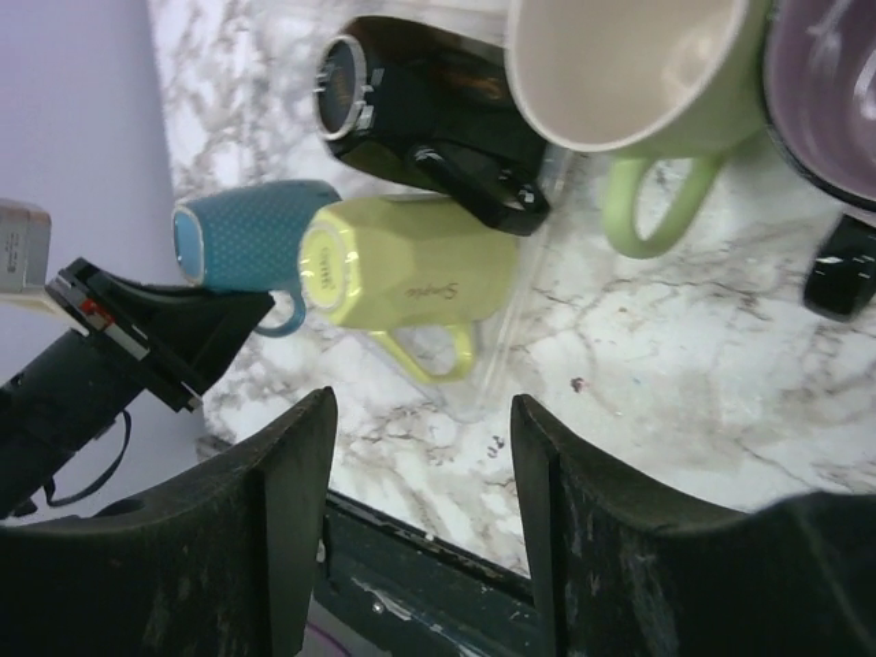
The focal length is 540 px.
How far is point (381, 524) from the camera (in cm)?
48.7
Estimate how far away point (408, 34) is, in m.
0.240
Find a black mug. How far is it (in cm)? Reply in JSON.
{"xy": [415, 110], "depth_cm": 24.1}
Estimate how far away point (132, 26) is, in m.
0.768
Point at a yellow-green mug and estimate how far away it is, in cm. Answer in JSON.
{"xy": [388, 263], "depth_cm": 27.2}
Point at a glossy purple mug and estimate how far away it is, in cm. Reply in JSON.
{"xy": [819, 51], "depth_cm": 15.7}
